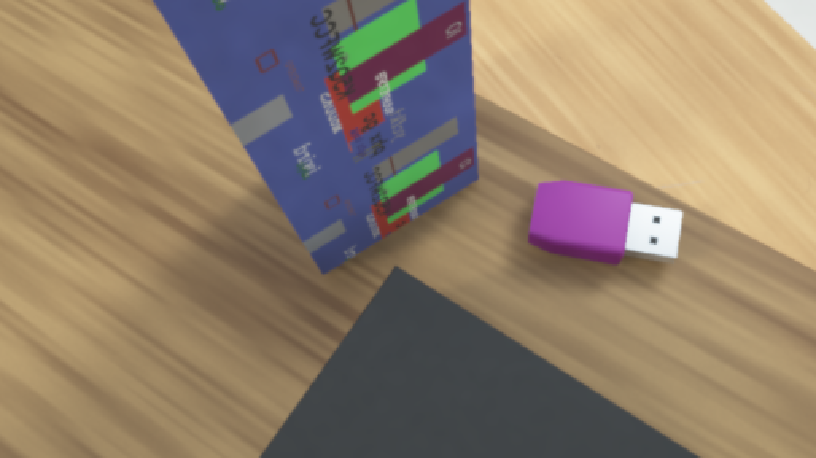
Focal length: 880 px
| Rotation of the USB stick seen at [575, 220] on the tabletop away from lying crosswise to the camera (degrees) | 13° |
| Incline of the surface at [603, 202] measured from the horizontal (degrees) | 0° |
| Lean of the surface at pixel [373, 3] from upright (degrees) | 0° |
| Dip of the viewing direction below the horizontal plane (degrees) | 69° |
